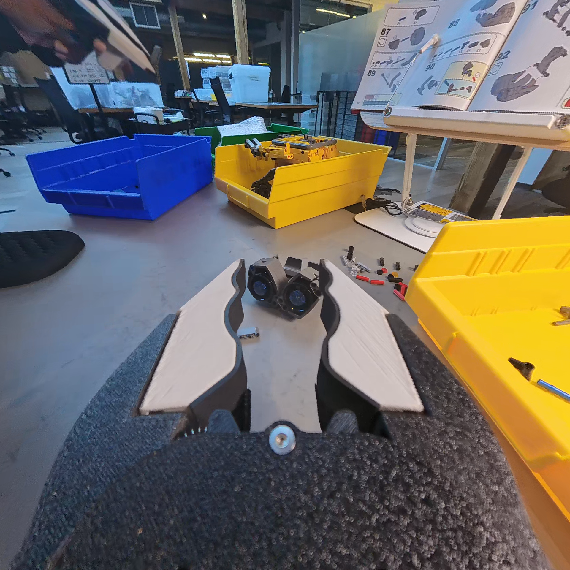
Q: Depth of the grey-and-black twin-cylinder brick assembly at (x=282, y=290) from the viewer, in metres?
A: About 0.251 metres from the camera.
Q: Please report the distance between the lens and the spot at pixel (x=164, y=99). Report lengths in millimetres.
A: Somewhere near 2382 millimetres.
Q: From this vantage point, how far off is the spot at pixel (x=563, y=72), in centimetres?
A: Maybe 22.9 centimetres.
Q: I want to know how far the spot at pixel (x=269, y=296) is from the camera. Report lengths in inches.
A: Looks like 9.8 inches.
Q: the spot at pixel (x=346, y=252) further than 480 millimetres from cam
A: No
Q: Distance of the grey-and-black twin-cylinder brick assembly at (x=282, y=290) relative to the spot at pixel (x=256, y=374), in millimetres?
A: I'd say 89 millimetres.
